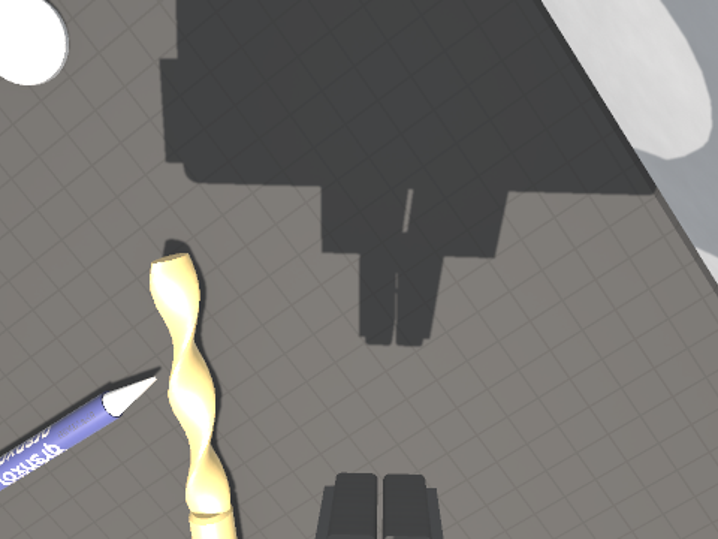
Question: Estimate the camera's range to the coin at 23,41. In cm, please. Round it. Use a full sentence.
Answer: The coin at 23,41 is at a depth of 15 cm.

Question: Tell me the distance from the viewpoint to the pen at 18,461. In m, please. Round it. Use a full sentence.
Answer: From where the picture was taken, the pen at 18,461 is about 0.17 m away.

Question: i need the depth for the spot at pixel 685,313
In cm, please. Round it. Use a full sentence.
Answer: Seen from the camera, the spot at pixel 685,313 lies at a depth of 15 cm.

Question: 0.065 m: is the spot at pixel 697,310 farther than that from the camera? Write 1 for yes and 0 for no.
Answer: 1

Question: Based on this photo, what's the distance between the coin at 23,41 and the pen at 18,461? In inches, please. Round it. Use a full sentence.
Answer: A string stretched from the coin at 23,41 to the pen at 18,461 would measure 4 in.

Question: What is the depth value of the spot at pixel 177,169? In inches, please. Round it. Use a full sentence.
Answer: The z-distance from the camera to the spot at pixel 177,169 is 6 in.

